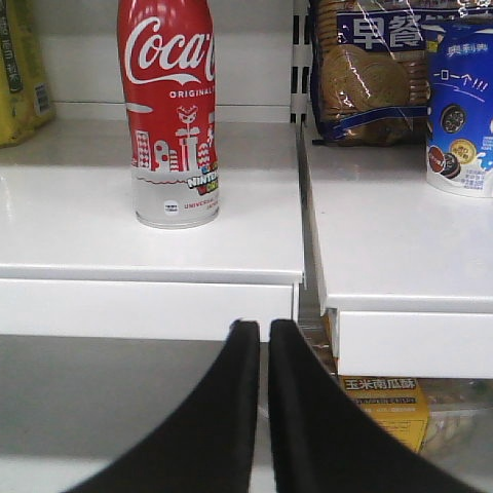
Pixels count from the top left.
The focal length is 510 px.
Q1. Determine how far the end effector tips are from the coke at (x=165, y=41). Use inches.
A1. 7.5

